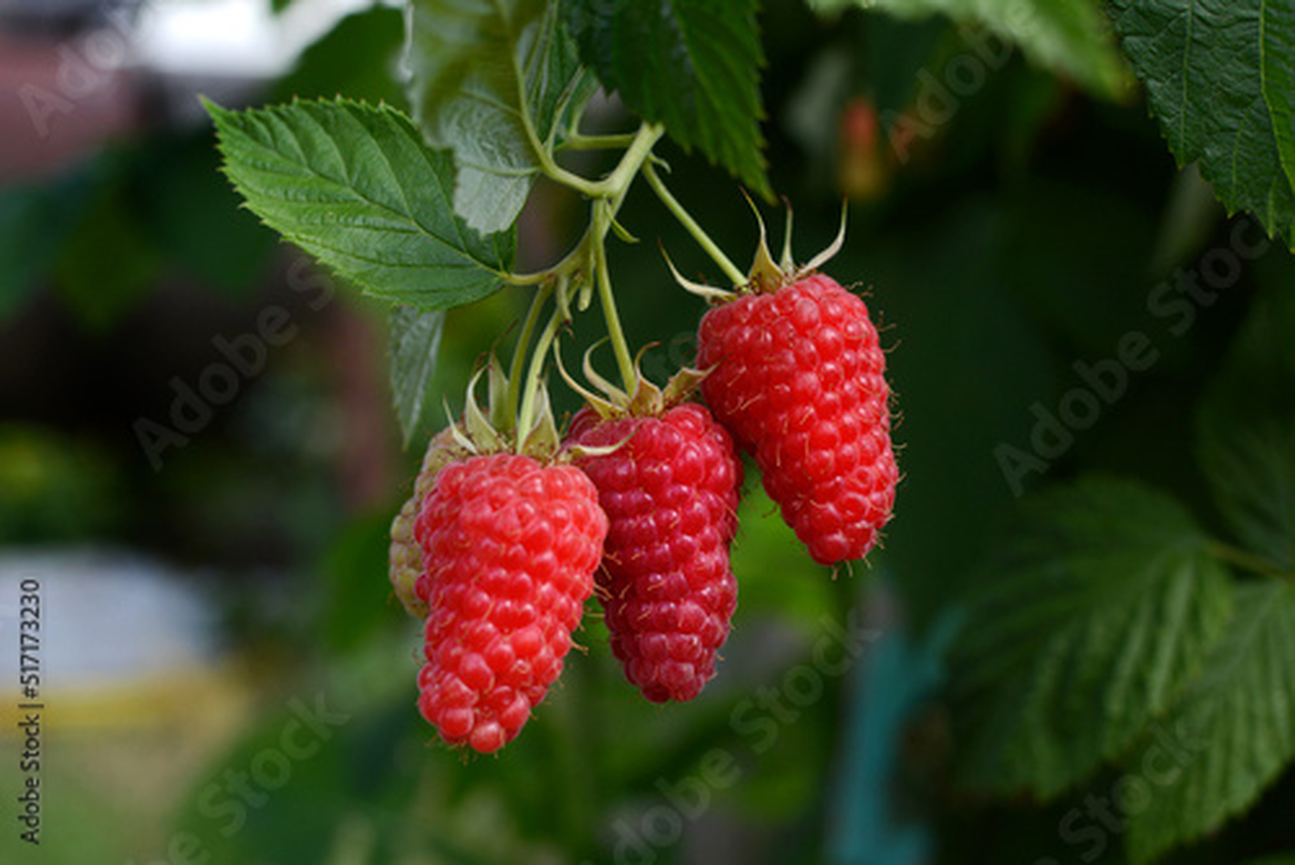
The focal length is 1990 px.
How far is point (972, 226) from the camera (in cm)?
39.5
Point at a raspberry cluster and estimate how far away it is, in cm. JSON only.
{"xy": [646, 511], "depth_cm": 20.5}
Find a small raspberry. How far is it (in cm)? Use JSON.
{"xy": [664, 542], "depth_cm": 20.4}
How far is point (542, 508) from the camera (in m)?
0.19
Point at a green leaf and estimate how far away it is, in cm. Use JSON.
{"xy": [1083, 633], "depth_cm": 31.1}
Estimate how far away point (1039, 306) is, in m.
0.37
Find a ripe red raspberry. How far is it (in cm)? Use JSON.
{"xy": [501, 589], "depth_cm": 19.5}
